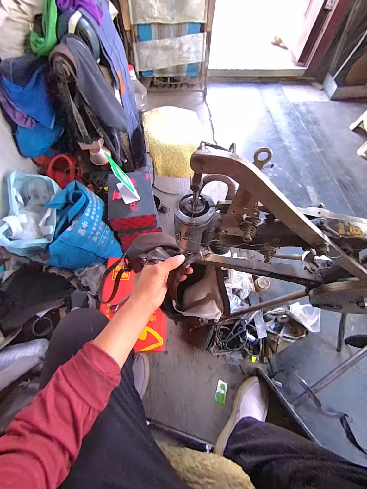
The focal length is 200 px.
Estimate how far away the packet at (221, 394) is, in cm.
66.1
